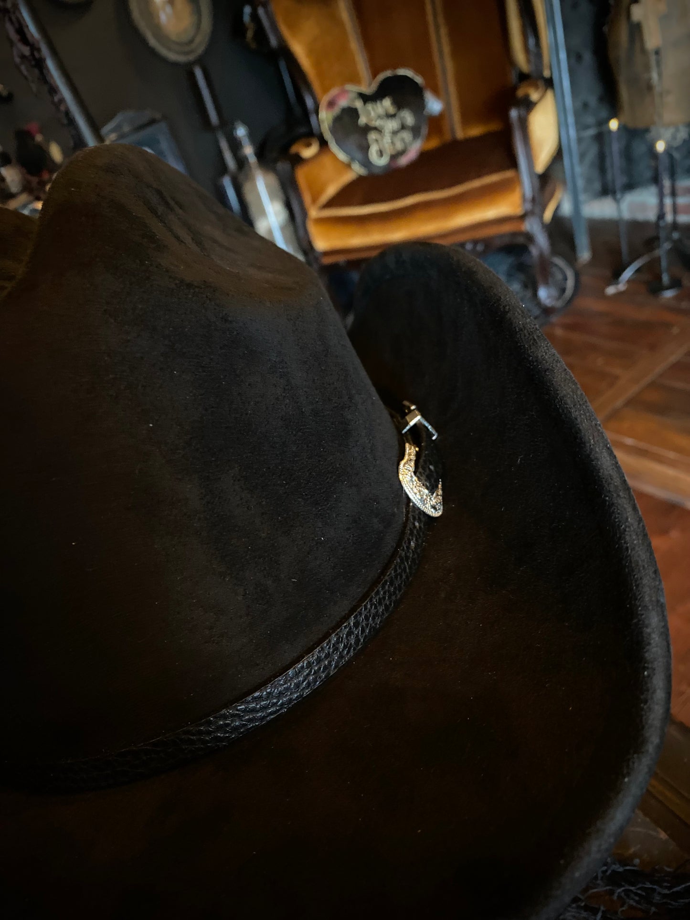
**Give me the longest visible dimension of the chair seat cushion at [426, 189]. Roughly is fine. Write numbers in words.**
sixty-four centimetres

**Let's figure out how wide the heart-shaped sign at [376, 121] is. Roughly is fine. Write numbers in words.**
twenty-seven centimetres

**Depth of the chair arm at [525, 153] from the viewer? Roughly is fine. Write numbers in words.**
one hundred sixty-one centimetres

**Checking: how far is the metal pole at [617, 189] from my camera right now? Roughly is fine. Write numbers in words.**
one hundred seventy-four centimetres

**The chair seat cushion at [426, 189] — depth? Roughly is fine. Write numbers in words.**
one hundred seventy-one centimetres

